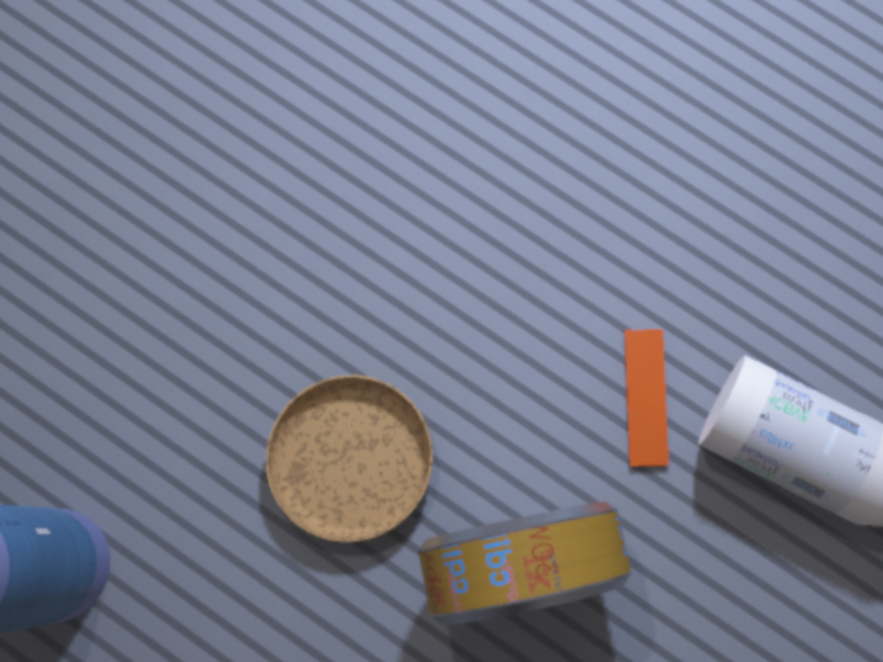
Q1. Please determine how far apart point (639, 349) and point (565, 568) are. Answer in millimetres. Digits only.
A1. 132

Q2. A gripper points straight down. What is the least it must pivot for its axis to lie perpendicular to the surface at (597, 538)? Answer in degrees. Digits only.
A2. 46

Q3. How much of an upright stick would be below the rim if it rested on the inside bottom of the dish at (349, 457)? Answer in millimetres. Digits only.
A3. 11

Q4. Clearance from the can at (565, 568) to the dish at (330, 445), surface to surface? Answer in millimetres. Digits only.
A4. 20

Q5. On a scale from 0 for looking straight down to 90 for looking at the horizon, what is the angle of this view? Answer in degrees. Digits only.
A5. 12

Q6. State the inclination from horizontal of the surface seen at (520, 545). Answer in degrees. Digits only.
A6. 1

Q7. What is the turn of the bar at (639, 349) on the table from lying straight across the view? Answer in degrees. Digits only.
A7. 90

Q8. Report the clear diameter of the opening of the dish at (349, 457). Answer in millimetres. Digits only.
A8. 73

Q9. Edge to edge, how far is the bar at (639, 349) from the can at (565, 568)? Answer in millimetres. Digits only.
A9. 32

